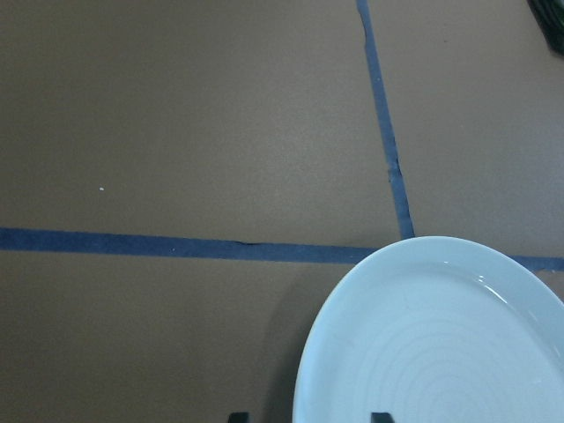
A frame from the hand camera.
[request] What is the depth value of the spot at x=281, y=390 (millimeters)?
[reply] 187mm
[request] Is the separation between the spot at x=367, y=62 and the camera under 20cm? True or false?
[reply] false
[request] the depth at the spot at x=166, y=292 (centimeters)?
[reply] 18.8cm
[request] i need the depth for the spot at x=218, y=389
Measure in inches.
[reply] 7.0in
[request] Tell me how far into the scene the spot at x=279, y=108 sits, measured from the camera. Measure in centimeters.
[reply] 25.1cm
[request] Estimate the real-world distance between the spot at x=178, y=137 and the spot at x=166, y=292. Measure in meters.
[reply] 0.084m
